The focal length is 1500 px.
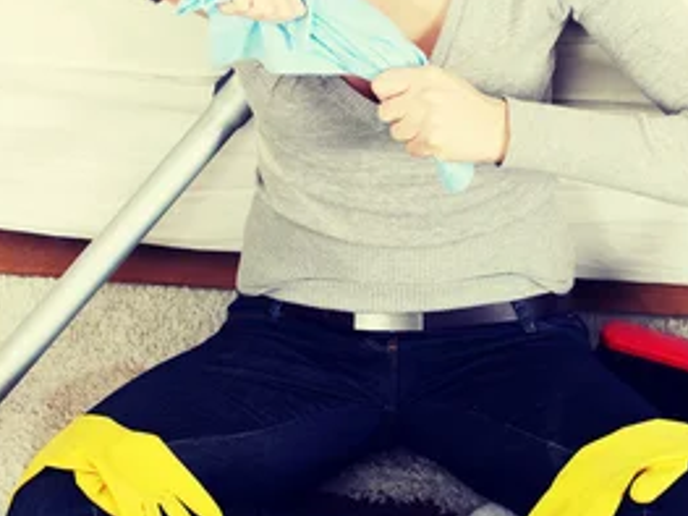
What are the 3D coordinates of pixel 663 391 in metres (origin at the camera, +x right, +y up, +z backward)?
(0.34, -0.14, -1.59)

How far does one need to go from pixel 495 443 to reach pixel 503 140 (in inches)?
12.2

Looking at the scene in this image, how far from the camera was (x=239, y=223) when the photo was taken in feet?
5.82

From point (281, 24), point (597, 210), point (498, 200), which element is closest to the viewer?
point (281, 24)

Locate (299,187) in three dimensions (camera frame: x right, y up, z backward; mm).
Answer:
(-41, 66, -1413)

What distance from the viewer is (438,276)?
4.60 feet

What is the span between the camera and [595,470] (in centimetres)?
128

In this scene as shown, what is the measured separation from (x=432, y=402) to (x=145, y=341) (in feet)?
1.63

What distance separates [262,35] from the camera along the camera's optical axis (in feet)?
3.89

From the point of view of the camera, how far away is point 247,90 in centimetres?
138

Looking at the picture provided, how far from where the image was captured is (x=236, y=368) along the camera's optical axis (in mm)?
1419

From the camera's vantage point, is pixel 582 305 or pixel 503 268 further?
pixel 582 305

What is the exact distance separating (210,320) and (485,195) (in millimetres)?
516

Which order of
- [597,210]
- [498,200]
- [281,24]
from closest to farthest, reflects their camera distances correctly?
1. [281,24]
2. [498,200]
3. [597,210]

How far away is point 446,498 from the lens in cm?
160

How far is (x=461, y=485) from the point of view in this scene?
161 cm

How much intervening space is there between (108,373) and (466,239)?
1.77ft

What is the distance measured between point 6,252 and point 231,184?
0.34 meters

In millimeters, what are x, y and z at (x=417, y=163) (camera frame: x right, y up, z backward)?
(67, 86, -1364)

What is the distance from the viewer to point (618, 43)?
1265mm

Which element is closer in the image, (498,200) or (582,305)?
(498,200)

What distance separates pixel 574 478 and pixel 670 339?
370mm

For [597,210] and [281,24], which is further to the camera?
[597,210]
